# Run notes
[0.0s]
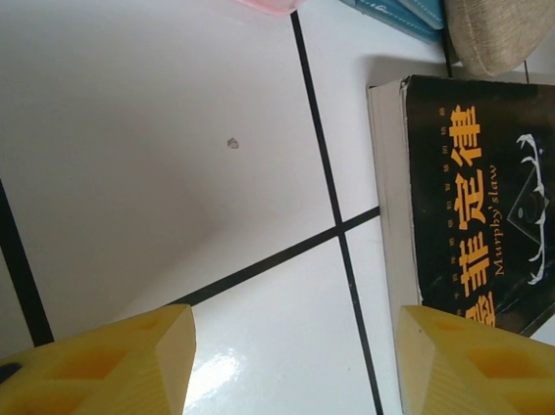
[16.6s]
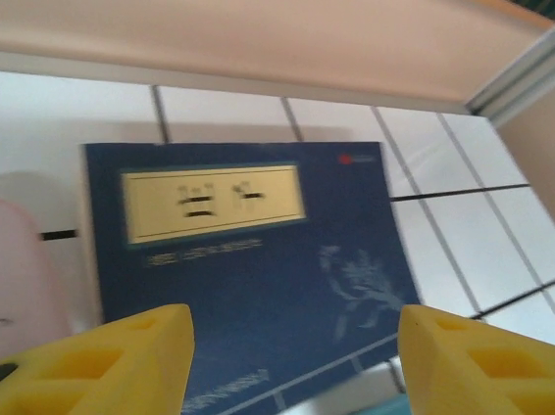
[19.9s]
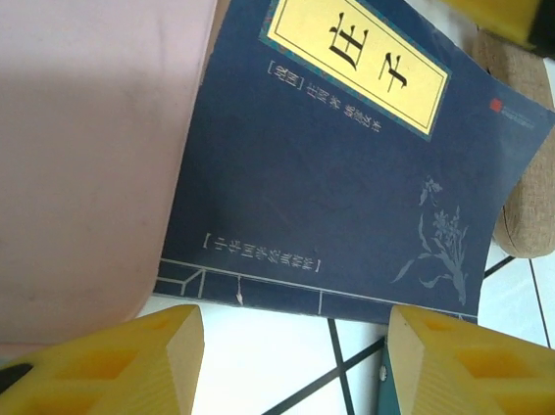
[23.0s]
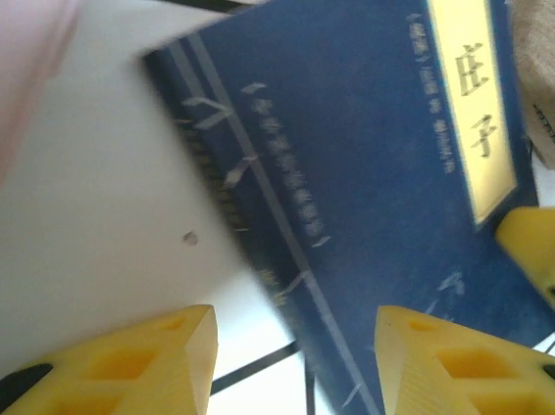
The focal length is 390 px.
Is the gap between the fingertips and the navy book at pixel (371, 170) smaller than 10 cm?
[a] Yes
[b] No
a
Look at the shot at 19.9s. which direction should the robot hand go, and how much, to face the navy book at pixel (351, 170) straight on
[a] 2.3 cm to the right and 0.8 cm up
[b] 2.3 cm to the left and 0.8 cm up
a
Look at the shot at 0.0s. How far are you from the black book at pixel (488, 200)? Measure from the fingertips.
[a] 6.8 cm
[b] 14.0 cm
b
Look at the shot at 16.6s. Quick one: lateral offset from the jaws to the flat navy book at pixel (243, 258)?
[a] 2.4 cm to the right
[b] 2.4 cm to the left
b
